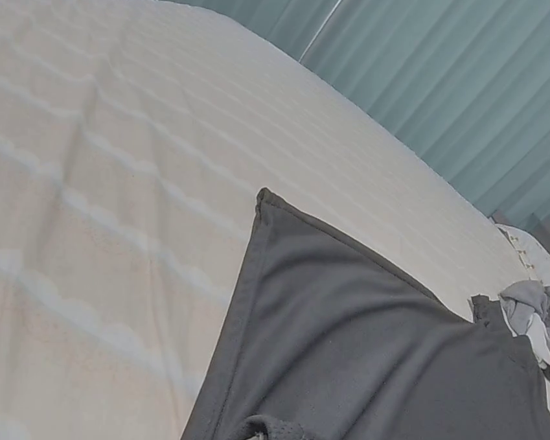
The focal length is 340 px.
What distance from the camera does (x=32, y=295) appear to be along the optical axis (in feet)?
0.52

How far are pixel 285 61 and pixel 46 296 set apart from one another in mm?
1193

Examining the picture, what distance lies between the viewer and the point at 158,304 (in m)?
0.20

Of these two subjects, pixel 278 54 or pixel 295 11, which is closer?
pixel 278 54

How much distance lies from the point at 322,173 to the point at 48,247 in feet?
1.36

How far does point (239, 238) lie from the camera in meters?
0.30

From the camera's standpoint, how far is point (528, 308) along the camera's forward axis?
61.4 cm

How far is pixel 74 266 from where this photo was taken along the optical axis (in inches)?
7.41

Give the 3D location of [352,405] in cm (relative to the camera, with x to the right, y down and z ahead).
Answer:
(5.8, 13.2, 21.7)

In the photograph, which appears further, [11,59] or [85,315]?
[11,59]

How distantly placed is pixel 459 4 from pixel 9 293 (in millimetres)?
1836

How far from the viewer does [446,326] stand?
0.39m

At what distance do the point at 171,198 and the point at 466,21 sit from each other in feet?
5.55

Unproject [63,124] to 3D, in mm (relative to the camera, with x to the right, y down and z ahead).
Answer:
(-191, -93, 275)

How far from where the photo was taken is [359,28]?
1490 millimetres

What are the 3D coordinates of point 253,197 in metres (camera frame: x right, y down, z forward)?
(-0.023, -0.024, 0.366)

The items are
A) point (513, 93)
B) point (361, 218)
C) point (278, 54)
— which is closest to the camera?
point (361, 218)

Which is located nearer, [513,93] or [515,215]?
[513,93]

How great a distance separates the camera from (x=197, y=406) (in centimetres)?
16.7

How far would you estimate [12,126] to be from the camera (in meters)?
0.24

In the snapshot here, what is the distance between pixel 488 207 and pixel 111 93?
1935 millimetres

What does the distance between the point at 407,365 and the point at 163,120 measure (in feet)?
1.20

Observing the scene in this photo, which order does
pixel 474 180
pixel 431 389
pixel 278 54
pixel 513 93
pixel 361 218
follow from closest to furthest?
pixel 431 389
pixel 361 218
pixel 278 54
pixel 513 93
pixel 474 180
